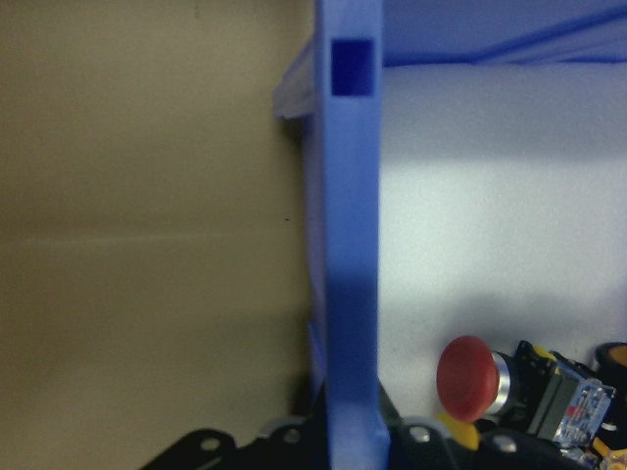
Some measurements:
- Please determine whether the spot at [477, 283] is closer to the camera than the spot at [81, 38]. Return a boolean.
- False
- Please determine whether the spot at [591, 147] is closer to the camera than the spot at [30, 145]. Return a boolean.
- False
- Please determine whether the spot at [77, 207] is closer to the camera than the spot at [581, 169]. Return a boolean.
- True
